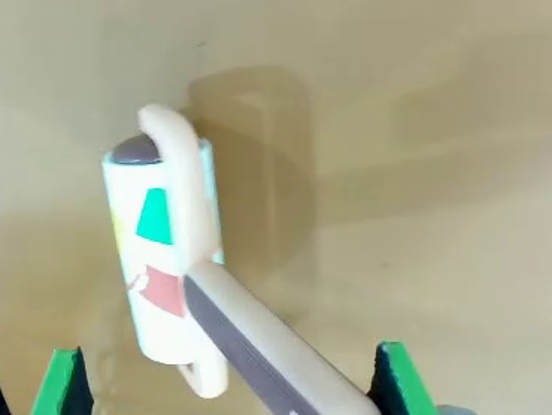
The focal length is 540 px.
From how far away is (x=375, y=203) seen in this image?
0.739 feet

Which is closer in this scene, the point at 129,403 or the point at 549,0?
the point at 549,0

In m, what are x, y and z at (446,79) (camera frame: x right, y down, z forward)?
(0.066, -0.049, 0.197)

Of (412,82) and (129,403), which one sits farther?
(129,403)

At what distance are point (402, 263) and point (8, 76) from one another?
0.680 feet

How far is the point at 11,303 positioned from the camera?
0.981 ft

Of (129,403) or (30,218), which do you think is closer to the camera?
(30,218)

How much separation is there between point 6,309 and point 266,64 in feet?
0.732

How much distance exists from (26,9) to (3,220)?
11.8 centimetres

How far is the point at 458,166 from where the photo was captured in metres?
0.211

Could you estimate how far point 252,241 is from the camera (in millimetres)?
246

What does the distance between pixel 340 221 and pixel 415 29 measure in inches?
3.45

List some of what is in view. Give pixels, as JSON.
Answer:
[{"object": "lint roller", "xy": [179, 272]}]

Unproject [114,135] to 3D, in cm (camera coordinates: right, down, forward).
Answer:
(-7.4, -3.3, 23.7)

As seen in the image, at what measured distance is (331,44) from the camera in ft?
0.659

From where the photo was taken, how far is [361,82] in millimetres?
205

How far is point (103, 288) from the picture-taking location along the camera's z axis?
0.276 meters

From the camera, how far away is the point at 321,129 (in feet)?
0.710
